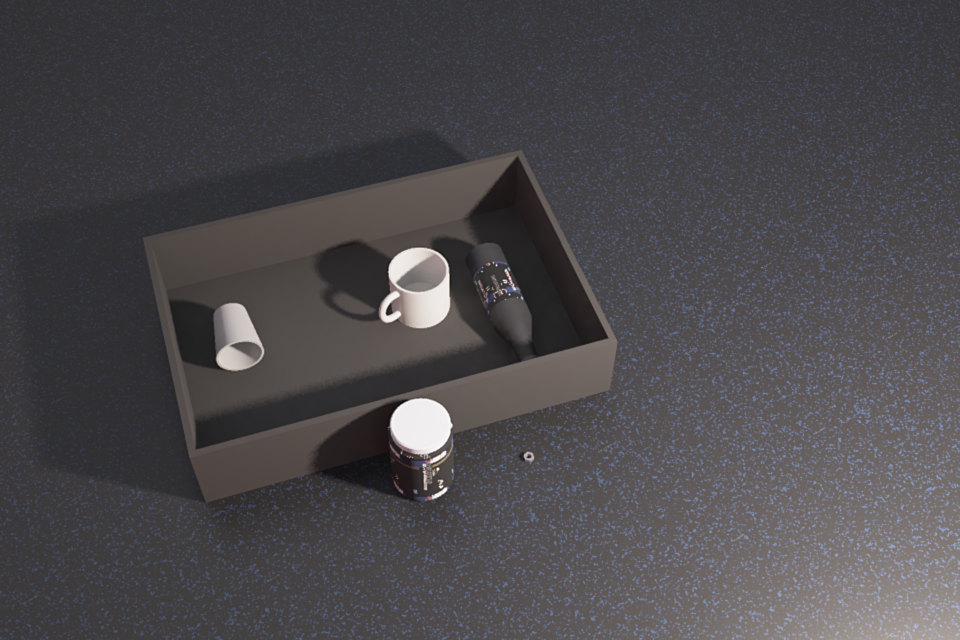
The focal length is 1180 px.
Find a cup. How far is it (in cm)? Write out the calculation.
Pixel: (235, 338)
Edge pixels: (236, 304), (241, 369)
Span in the image = √((241 − 236)² + (369 − 304)²) = 65 px
Real span ≈ 9.9 cm
Depth = focal length × real span ÷ span in the image = 1180 × 9.9 ÷ 65 = 179.7 cm
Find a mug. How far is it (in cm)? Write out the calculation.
Pixel: (417, 278)
Edge pixels: (410, 326), (425, 249)
Span in the image = √((425 − 410)² + (326 − 249)²) = 78 px
Real span ≈ 12.1 cm
Depth = focal length × real span ÷ span in the image = 1180 × 12.1 ÷ 78 = 183.1 cm
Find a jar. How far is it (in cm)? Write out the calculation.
Pixel: (421, 449)
Edge pixels: (390, 450), (452, 448)
Span in the image = √((452 − 390)² + (450 − 448)²) = 62 px
Real span ≈ 8.1 cm
Depth = focal length × real span ÷ span in the image = 1180 × 8.1 ÷ 62 = 154.2 cm
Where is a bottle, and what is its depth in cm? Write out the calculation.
Pixel: (502, 298)
Edge pixels: (486, 311), (521, 295)
Span in the image = √((521 − 486)² + (311 − 295)²) = 38 px
Real span ≈ 5.9 cm
Depth = focal length × real span ÷ span in the image = 1180 × 5.9 ÷ 38 = 183.2 cm
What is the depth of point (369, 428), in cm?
160.9
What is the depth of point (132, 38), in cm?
221.8
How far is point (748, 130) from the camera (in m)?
2.08
